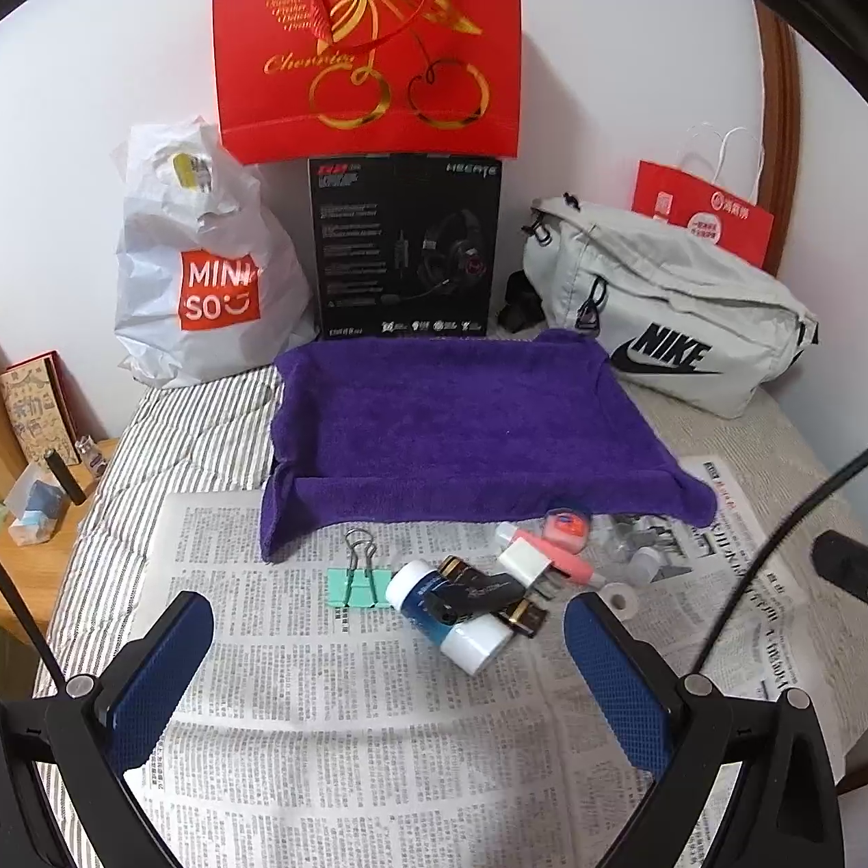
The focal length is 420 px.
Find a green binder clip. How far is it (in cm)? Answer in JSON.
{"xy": [359, 580], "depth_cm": 27.8}
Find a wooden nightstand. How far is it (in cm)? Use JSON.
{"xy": [48, 569], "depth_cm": 46.3}
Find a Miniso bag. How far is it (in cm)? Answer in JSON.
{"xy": [205, 272], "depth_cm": 35.1}
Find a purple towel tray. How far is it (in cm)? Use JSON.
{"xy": [450, 423], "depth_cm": 38.4}
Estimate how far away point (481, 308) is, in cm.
48.3
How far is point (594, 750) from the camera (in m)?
0.184
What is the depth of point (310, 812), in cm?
16.8
